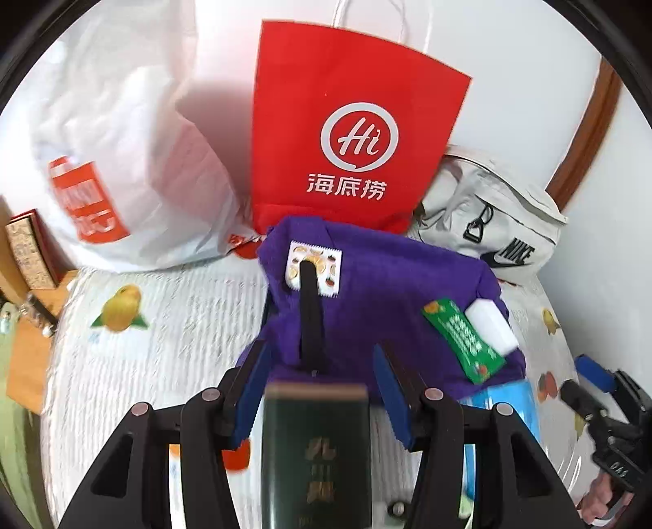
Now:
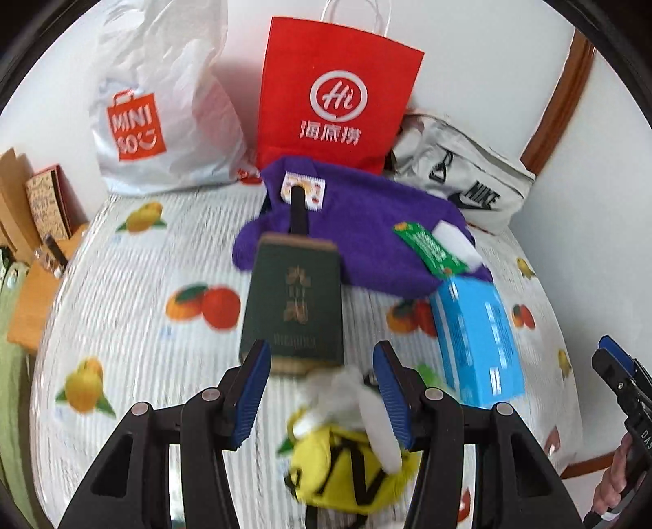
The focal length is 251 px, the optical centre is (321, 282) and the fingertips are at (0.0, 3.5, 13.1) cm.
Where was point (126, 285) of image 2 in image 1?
[115, 406]
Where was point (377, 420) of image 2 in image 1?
out of view
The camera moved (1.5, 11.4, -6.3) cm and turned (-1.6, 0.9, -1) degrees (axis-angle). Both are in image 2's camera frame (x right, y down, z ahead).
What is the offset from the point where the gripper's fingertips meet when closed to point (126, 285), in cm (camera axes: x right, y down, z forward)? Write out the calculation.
In image 1: (115, 406)
Lens distortion: too large to triangulate
Estimated depth ≈ 22.7 cm
Right of the camera ≈ -22.8 cm
Down from the camera ≈ 0.4 cm
Offset = (right, down, depth) - fingertips = (-22.8, 0.4, 22.7) - (0.0, 3.5, 13.1) = (-22.8, -3.1, 9.6) cm
Between the fingers? no
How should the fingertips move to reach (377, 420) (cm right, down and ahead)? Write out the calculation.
In image 1: out of view, so can't triangulate
Estimated depth ≈ 17.6 cm
Right of the camera ≈ 4.5 cm
Down from the camera ≈ 11.1 cm
Offset = (right, down, depth) - fingertips = (4.5, 11.1, 17.6) - (0.0, 3.5, 13.1) = (4.5, 7.6, 4.5) cm
Between the fingers? no
